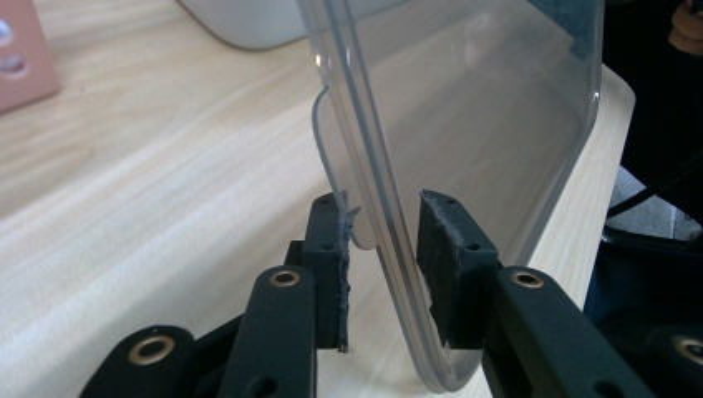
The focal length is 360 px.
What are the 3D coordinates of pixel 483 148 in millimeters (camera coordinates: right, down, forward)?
(87, -33, 237)

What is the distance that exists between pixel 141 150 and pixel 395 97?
128 millimetres

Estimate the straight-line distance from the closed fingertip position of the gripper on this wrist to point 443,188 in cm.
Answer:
10.2

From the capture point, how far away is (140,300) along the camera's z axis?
0.438 ft

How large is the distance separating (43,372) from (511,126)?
283mm

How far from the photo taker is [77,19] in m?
0.181

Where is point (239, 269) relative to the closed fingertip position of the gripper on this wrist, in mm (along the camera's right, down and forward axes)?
(-57, 23, 39)

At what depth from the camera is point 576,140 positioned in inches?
11.99

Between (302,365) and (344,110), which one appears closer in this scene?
(302,365)

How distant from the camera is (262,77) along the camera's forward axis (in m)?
0.209

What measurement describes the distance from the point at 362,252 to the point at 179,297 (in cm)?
8.3

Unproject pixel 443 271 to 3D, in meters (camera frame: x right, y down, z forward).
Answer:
(0.022, 0.017, 0.084)

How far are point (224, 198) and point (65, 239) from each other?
6.0cm

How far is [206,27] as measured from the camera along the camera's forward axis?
8.33 inches

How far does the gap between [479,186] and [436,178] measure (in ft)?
0.120

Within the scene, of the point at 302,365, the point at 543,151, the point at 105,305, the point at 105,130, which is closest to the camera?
the point at 302,365

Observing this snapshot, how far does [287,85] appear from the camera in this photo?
213mm

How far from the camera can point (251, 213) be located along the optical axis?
167 mm

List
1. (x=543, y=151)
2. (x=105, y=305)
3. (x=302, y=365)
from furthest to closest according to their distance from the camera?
(x=543, y=151) > (x=105, y=305) > (x=302, y=365)

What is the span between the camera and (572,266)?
0.229 m

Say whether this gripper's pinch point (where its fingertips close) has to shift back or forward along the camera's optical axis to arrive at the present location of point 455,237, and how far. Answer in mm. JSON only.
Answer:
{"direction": "back", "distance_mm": 33}

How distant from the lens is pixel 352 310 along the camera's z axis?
163mm

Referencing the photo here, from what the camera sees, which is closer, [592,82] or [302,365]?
[302,365]

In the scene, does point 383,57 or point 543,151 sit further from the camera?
point 543,151

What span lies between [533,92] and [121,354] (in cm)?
31.7

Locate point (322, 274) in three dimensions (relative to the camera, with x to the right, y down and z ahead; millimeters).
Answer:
(-6, 16, 77)

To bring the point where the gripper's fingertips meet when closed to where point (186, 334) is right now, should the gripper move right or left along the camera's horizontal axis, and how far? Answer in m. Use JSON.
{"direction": "left", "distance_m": 0.037}
